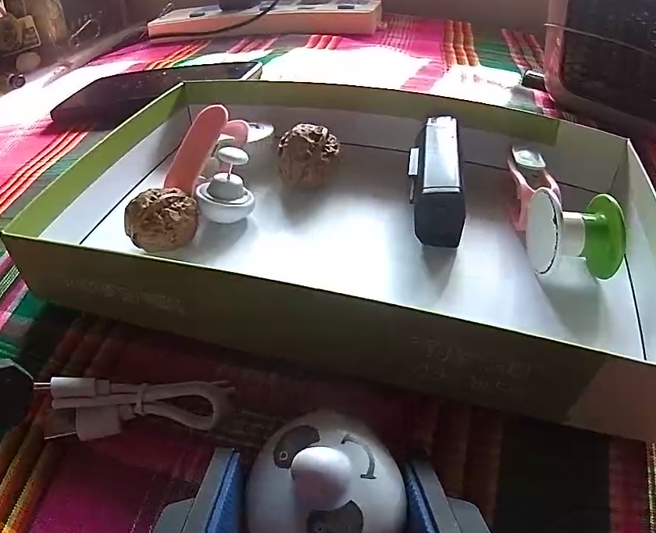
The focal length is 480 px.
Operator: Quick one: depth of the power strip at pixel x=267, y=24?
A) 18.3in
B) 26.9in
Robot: A) 18.3in
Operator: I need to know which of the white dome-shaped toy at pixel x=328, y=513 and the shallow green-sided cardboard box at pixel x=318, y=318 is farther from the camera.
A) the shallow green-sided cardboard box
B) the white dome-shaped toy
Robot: A) the shallow green-sided cardboard box
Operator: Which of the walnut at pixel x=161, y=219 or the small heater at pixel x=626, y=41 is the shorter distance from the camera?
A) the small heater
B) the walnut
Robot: B) the walnut
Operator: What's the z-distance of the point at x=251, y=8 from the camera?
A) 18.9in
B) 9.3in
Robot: A) 18.9in
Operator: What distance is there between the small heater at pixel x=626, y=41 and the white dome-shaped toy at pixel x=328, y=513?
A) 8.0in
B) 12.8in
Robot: B) 12.8in
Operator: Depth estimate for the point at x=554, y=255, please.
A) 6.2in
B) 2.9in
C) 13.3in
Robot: A) 6.2in
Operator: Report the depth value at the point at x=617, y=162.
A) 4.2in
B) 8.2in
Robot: B) 8.2in
